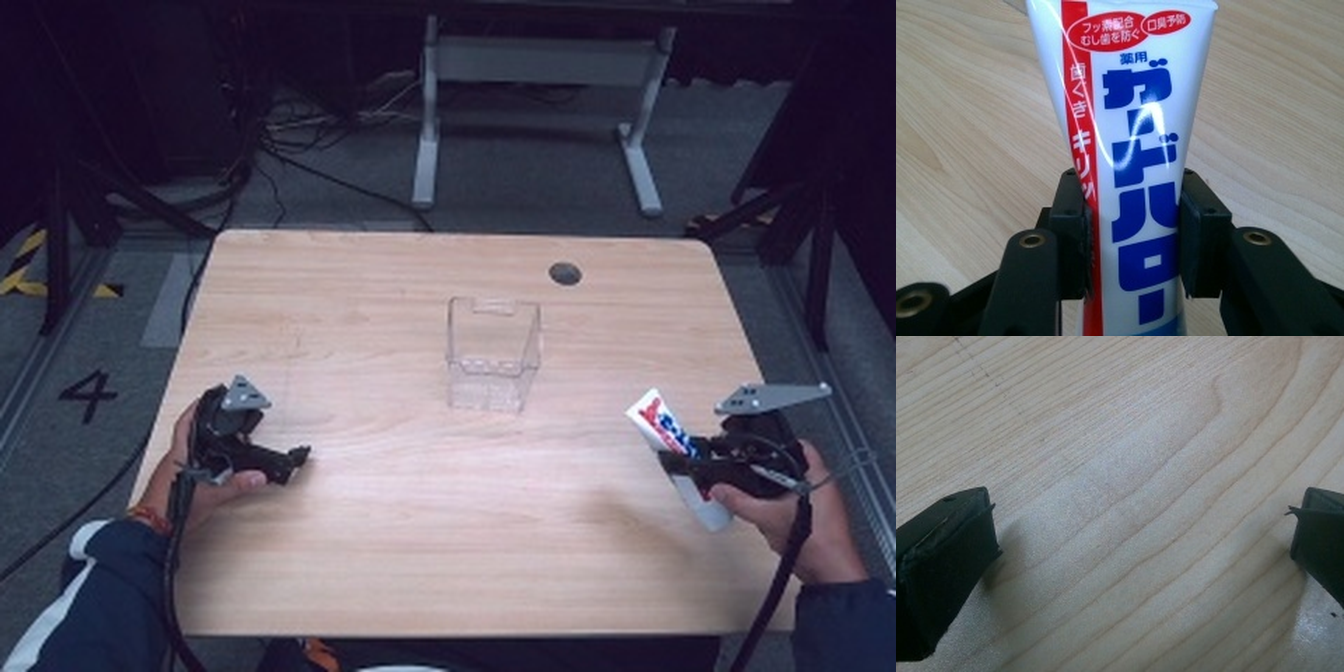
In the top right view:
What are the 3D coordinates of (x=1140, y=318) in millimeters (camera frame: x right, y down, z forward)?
(5, 42, 84)

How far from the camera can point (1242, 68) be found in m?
0.239

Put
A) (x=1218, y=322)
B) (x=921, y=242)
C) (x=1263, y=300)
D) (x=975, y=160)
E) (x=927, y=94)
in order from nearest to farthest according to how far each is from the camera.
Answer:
1. (x=1263, y=300)
2. (x=1218, y=322)
3. (x=921, y=242)
4. (x=975, y=160)
5. (x=927, y=94)

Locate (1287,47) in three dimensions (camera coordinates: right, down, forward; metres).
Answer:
(0.131, -0.095, 0.246)

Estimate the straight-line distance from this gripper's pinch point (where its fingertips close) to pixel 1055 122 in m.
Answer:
0.130

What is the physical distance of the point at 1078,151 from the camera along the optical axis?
8.0cm

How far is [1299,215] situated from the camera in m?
0.195

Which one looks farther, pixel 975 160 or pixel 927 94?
pixel 927 94

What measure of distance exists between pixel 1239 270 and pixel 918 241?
0.206m

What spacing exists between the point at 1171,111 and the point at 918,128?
225 mm

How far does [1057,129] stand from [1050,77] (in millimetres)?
148

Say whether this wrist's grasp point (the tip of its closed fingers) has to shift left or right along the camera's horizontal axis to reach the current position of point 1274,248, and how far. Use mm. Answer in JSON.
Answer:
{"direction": "right", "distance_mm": 31}

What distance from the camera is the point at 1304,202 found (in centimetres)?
19.8

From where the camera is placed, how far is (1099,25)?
75 mm

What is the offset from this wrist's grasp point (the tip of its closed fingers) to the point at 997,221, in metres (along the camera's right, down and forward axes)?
(-0.084, 0.029, 0.085)

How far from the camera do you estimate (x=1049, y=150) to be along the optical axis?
217 millimetres

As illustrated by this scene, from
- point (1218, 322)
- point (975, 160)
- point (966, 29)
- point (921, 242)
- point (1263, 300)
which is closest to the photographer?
point (1263, 300)

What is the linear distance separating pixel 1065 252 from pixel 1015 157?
157 mm

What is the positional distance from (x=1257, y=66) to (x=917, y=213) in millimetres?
271

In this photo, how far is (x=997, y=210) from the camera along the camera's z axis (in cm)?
20.0

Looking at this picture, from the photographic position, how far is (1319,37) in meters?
0.248

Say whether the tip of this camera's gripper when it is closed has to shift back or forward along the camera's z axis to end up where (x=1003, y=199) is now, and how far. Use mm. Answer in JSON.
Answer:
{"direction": "forward", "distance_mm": 91}

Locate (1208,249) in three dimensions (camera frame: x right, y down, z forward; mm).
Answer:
(21, 20, 75)

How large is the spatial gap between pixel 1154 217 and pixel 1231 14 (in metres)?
0.243

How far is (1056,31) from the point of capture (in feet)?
0.245

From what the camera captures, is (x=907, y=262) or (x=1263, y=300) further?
(x=907, y=262)

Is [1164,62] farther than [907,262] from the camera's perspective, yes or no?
No
